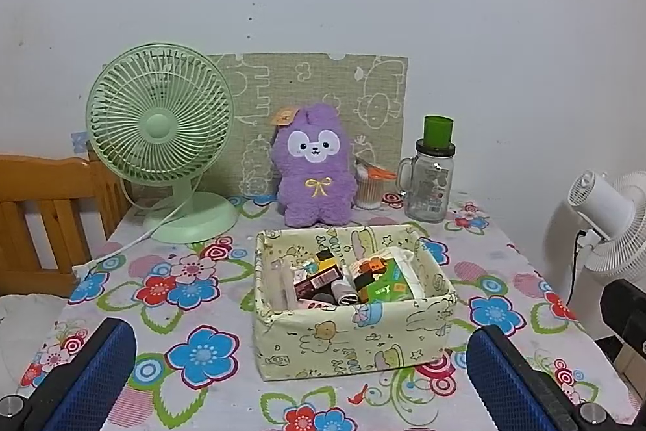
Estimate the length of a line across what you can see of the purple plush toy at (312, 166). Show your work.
Real size ≈ 12.5 cm
Opposite edges: (279, 172), (349, 161)
Size in pixels = √((349 - 279)² + (172 - 161)²) = 71 px
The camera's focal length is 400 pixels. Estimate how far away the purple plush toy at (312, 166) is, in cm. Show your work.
Depth = focal length · real size / size in pixels = 400 · 12.5 / 71 = 70.4 cm
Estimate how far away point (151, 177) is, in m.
0.575
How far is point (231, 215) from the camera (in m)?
0.712
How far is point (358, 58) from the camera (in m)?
0.719
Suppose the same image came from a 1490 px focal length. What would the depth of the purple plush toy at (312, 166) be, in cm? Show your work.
Depth = focal length · real size / size in pixels = 1490 · 12.5 / 71 = 262.3 cm
